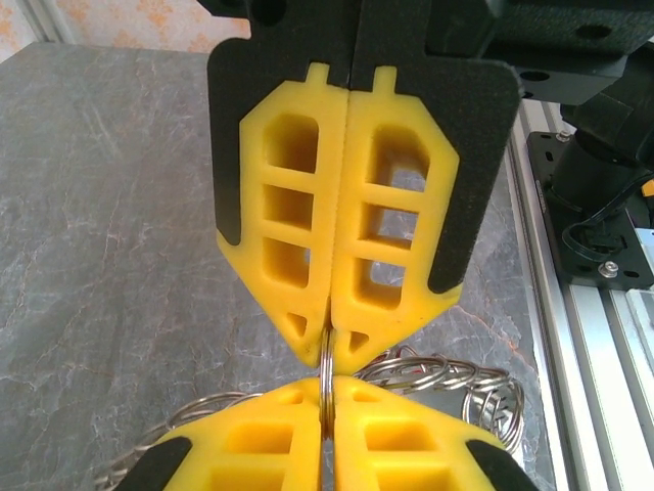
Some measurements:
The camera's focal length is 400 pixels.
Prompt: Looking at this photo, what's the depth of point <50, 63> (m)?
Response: 0.59 m

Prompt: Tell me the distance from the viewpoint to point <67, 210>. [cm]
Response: 39 cm

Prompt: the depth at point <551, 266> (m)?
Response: 0.33 m

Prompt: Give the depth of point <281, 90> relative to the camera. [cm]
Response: 7 cm

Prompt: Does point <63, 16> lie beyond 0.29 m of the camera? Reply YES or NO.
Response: YES

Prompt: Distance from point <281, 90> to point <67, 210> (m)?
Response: 0.40 m

